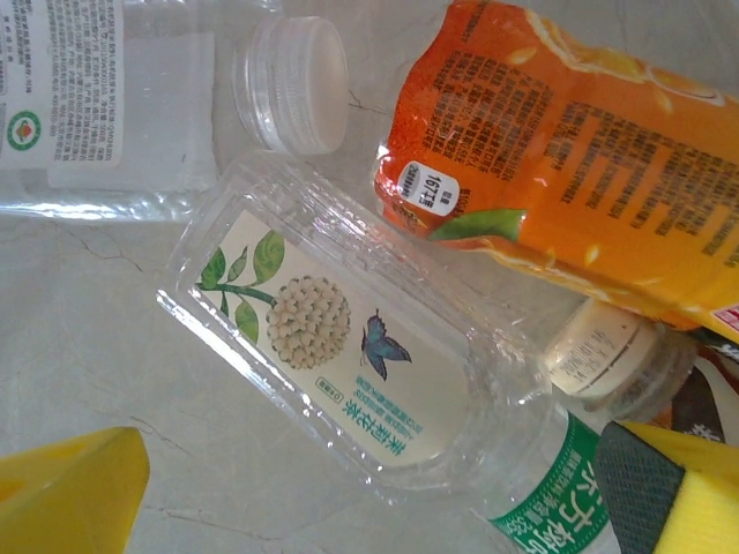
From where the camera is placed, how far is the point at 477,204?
0.11m

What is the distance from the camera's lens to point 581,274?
0.11 m

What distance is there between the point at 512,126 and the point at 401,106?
0.081 feet

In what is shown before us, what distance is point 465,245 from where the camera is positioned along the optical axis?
12.3 cm

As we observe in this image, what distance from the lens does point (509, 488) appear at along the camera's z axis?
118 mm

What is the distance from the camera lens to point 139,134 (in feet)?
0.44

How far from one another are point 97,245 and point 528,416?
0.18 meters

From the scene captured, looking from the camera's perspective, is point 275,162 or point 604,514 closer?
point 604,514

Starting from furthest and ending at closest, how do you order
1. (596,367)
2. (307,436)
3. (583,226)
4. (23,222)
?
(23,222) → (307,436) → (596,367) → (583,226)

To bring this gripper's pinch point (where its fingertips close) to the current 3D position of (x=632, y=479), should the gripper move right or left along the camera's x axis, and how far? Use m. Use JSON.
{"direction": "right", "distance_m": 0.048}

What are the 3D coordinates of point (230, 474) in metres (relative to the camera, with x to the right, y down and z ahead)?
(-0.056, 0.083, 0.190)

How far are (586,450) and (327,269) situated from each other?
8.3 centimetres

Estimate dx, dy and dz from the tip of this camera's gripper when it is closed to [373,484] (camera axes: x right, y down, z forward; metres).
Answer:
(0.002, 0.045, 0.084)

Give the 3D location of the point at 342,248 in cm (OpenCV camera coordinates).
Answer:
(-0.6, -0.8, 12.2)

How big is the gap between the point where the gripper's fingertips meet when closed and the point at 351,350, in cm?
2.7

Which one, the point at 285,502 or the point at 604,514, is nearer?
the point at 604,514

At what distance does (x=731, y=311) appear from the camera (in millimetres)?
99

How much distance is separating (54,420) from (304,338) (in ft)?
0.55

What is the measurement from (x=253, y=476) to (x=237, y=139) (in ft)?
0.45

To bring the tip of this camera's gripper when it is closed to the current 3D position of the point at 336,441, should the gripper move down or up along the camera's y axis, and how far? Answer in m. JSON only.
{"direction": "down", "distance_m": 0.029}

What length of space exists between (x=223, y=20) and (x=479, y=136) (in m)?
0.12

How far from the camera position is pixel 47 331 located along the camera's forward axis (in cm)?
20.6

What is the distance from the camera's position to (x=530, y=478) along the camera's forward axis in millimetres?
117

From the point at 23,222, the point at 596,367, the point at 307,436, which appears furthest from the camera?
the point at 23,222

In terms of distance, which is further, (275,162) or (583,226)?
(275,162)

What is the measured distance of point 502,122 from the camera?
0.10m

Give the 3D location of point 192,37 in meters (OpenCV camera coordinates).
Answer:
(-0.058, -0.082, 0.153)
